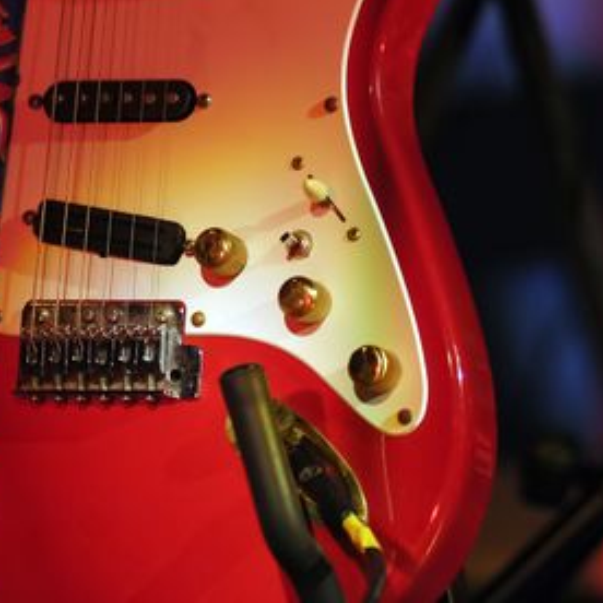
Please report the distance between the lens and the tremolo bridge @ <105, 350>. Tell me briefly.
Its depth is about 31.8 inches.
Can you tell how far the spot at pixel <459, 315> is from the camera? Tell me briefly.
About 30.9 inches from the camera.
The spot at pixel <569, 477> is it farther from camera than the spot at pixel <221, 492>? Reply YES or NO.
YES
